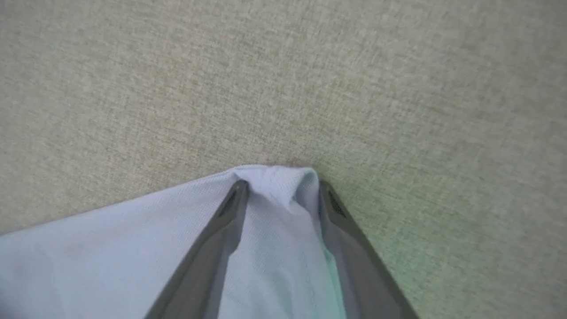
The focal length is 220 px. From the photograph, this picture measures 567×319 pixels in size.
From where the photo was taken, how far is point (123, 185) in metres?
0.108

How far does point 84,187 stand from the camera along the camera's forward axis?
0.115 m

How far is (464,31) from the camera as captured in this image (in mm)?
77

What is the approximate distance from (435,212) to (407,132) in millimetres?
35

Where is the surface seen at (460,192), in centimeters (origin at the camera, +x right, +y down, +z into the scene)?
(7.2, 1.3, 8.5)

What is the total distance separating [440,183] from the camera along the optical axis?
8.6cm

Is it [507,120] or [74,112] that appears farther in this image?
[74,112]

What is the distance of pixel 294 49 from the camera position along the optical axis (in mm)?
89

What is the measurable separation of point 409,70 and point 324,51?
1.34 inches

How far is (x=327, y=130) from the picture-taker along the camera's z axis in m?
0.092

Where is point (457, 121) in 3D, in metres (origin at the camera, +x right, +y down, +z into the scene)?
(0.067, -0.014, 0.081)

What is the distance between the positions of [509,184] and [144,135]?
0.515 ft

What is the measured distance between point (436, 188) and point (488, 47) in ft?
0.181

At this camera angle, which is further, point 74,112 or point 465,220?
point 74,112

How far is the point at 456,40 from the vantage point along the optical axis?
0.256 ft

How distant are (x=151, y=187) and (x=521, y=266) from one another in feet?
0.539

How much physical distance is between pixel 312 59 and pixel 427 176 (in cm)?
6.6

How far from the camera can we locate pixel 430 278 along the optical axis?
0.300 feet

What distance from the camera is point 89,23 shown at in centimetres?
9.9

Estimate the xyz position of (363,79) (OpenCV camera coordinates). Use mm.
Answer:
(32, -32, 87)

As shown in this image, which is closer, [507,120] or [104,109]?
[507,120]
